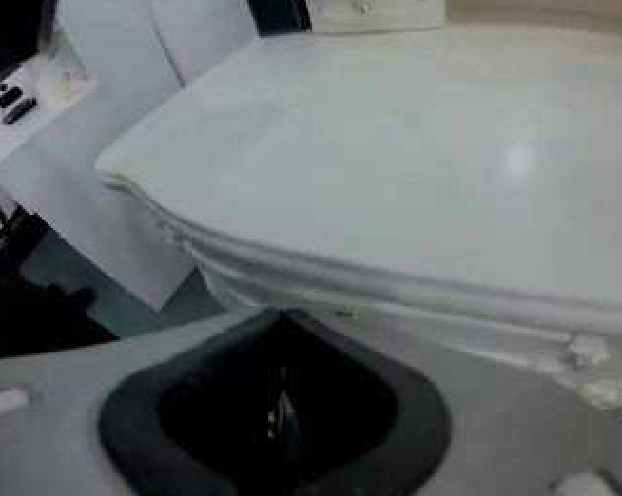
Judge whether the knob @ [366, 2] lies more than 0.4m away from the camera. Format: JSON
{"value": false}
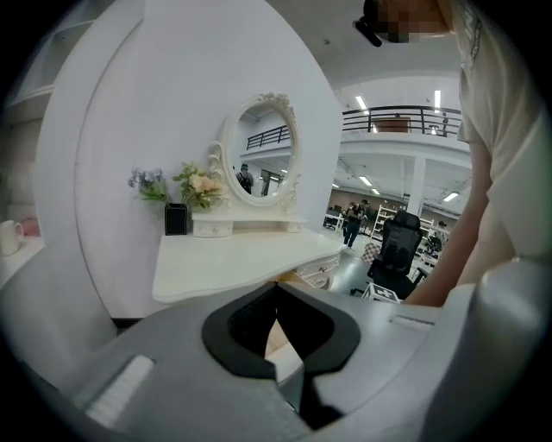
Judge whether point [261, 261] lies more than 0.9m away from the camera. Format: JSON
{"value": false}
